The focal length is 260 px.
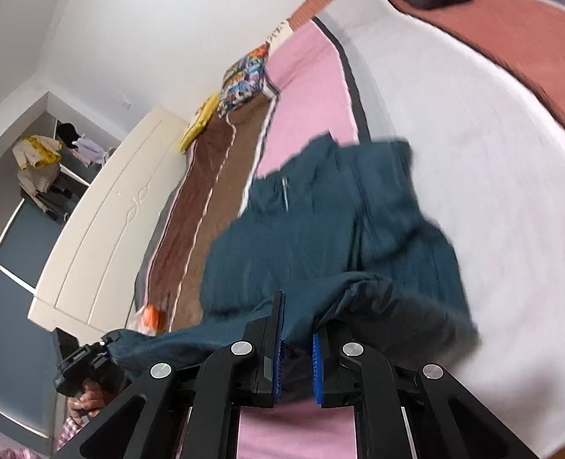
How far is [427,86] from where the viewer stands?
0.40 metres

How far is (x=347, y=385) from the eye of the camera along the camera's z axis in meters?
0.07

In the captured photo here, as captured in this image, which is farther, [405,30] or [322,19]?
[322,19]

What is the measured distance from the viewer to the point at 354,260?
0.31 metres

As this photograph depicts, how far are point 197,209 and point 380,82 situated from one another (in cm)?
84.5

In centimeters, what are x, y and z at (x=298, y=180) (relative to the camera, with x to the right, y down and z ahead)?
(3.2, -10.1, 53.5)

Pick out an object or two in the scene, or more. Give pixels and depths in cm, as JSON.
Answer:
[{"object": "white blanket", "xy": [491, 154], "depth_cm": 25.2}]

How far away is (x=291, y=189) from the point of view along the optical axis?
54.4 cm

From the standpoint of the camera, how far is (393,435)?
0.04 meters

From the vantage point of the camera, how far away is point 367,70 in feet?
1.98

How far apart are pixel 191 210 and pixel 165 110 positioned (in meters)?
1.14

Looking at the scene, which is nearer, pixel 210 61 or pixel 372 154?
pixel 372 154

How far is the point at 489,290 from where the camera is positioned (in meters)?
0.20

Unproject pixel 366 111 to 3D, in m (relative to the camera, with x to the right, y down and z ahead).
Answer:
(0.181, -0.261, 0.512)

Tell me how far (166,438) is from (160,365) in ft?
0.08

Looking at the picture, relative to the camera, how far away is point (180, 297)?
787 mm

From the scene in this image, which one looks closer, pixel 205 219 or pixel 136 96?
pixel 205 219

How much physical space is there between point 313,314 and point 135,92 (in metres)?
2.18
